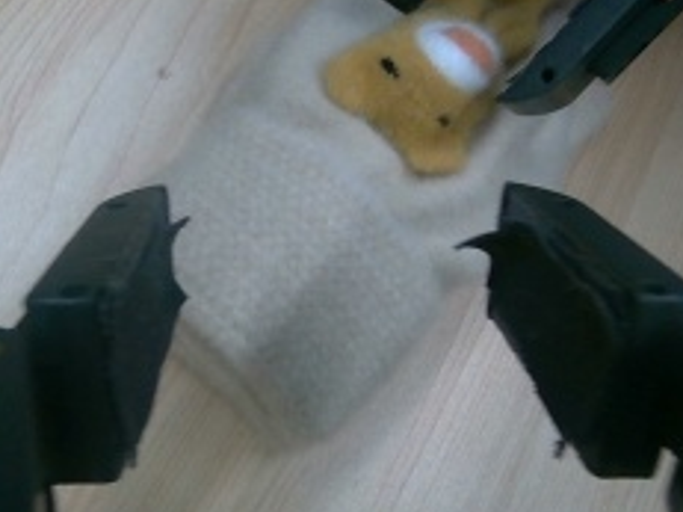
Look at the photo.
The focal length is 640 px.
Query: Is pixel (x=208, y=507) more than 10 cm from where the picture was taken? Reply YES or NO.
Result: YES
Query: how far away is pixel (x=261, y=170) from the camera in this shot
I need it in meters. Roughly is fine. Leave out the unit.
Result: 0.15
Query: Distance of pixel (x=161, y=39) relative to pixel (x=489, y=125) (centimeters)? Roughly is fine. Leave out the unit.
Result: 11
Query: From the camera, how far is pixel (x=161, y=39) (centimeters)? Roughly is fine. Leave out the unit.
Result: 20
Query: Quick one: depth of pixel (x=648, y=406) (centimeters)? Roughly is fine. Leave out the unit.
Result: 7
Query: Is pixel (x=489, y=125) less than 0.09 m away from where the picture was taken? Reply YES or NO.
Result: NO
